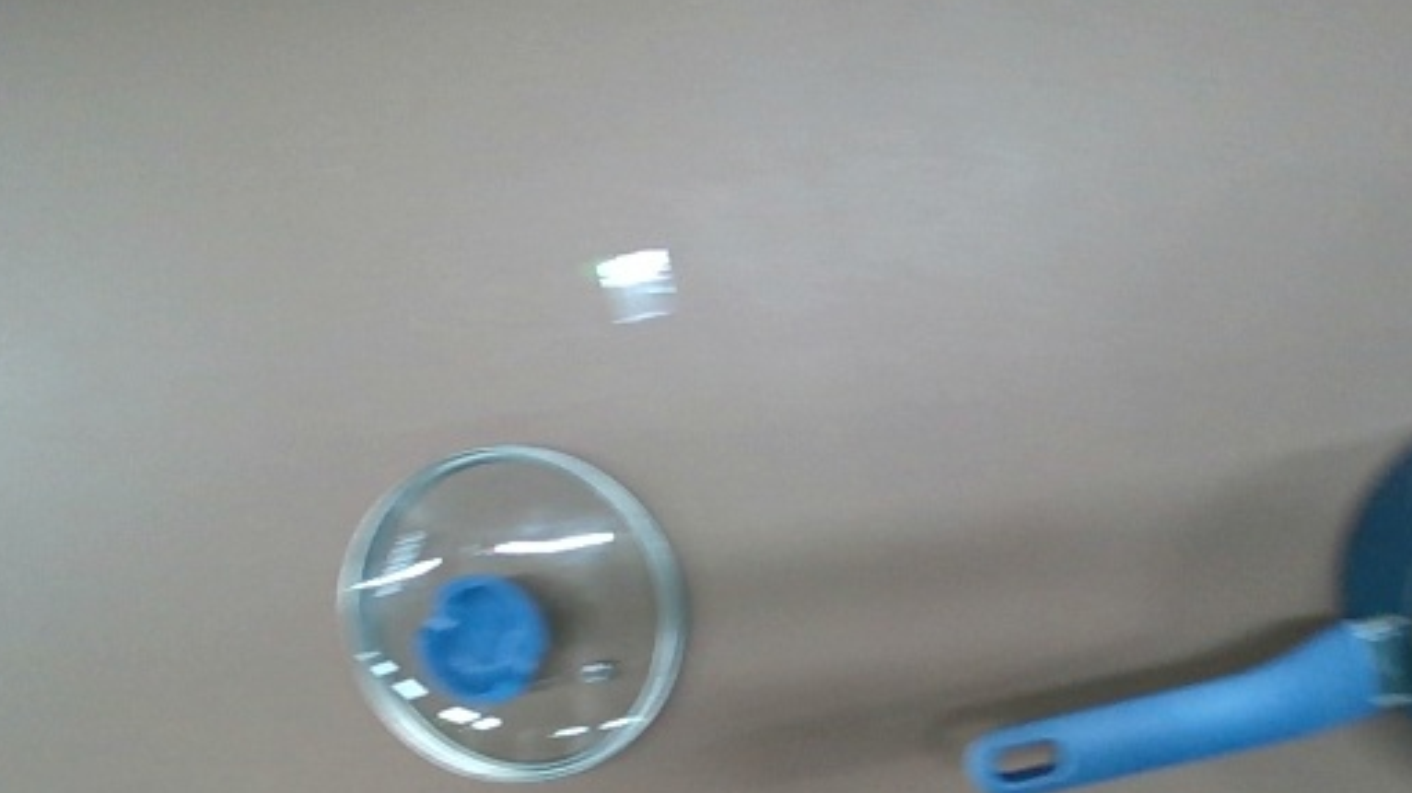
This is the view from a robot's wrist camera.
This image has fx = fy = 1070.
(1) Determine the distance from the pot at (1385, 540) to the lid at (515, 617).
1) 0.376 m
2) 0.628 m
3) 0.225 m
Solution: 1) 0.376 m
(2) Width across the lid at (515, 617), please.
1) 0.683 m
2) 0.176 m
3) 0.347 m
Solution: 2) 0.176 m
